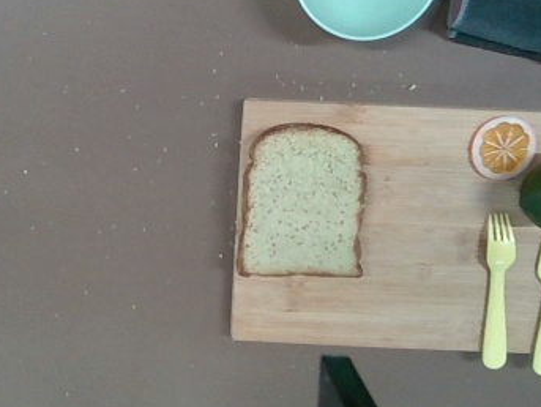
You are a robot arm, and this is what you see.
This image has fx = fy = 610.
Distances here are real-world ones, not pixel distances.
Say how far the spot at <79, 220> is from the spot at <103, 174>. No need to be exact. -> roughly 5 cm
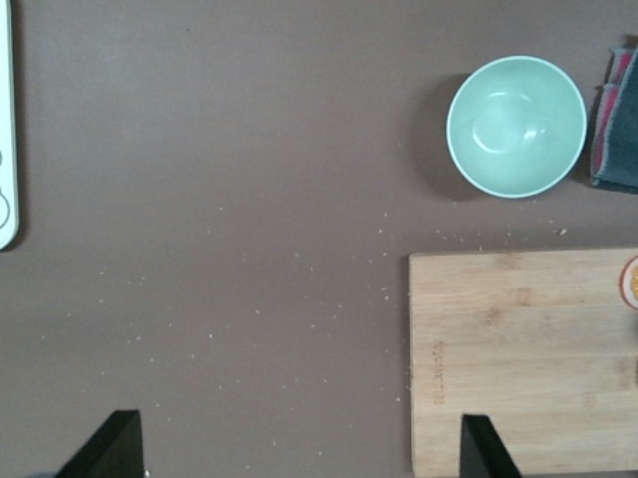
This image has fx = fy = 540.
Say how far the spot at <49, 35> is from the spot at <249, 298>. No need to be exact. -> roughly 31 cm
